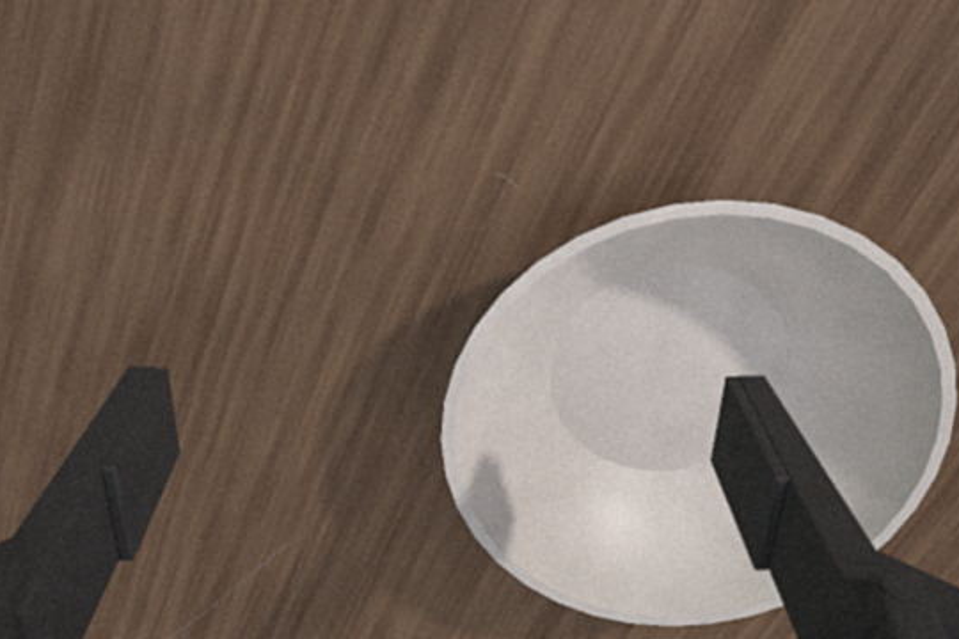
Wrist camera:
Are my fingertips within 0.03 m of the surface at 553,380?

no

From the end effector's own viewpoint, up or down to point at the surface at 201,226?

Up, in its own frame.

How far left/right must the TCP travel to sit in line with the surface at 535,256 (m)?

0.022 m to the right, approximately.

